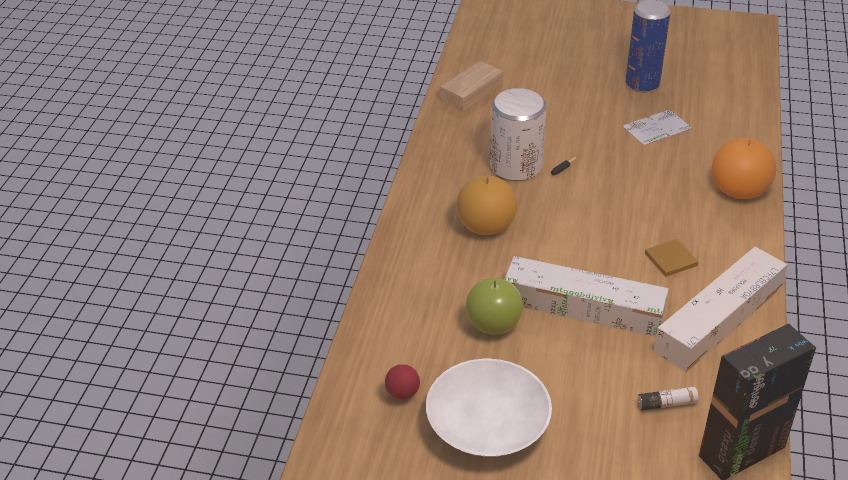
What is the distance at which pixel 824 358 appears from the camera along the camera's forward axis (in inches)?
95.53

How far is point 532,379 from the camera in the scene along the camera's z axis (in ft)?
4.173

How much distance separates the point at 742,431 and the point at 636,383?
0.567 feet

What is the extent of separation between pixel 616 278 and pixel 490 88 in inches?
18.63

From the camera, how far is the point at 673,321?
51.76 inches

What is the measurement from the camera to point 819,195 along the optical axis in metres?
2.834

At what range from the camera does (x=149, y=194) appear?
2880 millimetres

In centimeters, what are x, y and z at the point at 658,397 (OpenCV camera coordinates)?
(26.1, 17.5, 126.0)

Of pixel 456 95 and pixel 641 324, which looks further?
pixel 456 95

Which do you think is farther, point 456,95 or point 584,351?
point 456,95

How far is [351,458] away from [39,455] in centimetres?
126.4

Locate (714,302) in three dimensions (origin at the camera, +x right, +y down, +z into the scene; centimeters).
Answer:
(34.2, 7.4, 133.7)

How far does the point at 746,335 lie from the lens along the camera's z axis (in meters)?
1.353

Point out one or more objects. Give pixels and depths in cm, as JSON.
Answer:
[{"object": "tile", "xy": [671, 257], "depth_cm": 144.6}, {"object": "ball", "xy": [402, 382], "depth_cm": 126.1}]

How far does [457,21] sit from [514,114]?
44.4cm

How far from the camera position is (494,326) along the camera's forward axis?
52.21 inches

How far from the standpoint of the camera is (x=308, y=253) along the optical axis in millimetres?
2704

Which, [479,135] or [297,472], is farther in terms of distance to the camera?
[479,135]
